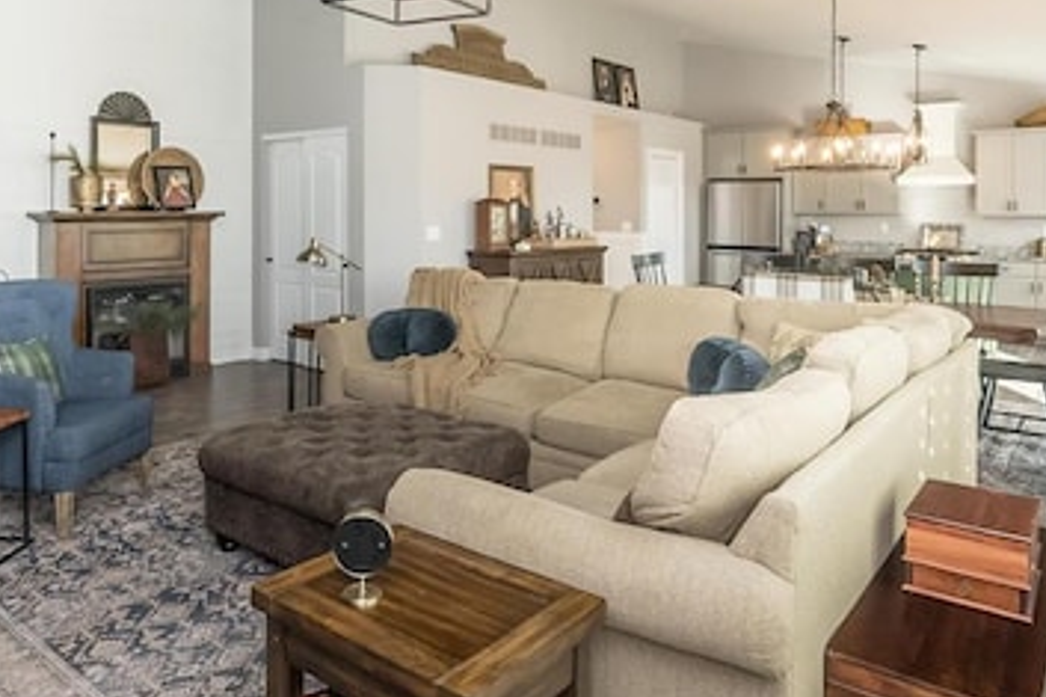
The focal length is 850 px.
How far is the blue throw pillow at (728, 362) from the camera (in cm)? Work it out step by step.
Edge pixels: (686, 365), (770, 365)
Real size: about 28.9 cm
Size in the image = 770 - 686 = 84 px
Depth = focal length * real size / size in the image = 850 * 28.9 / 84 = 292.4 cm
